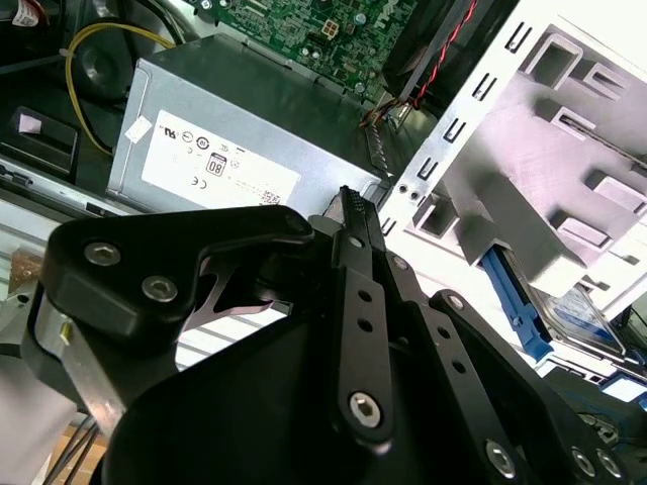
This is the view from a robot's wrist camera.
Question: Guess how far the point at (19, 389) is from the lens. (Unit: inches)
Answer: Approx. 15.1 in

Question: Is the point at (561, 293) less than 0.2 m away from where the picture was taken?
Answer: Nope

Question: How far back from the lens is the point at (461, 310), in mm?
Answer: Approx. 114 mm

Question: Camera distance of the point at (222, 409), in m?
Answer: Approx. 0.062 m

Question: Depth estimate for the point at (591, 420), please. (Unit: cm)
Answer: Approx. 183.8 cm

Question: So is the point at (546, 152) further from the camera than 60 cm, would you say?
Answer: Nope

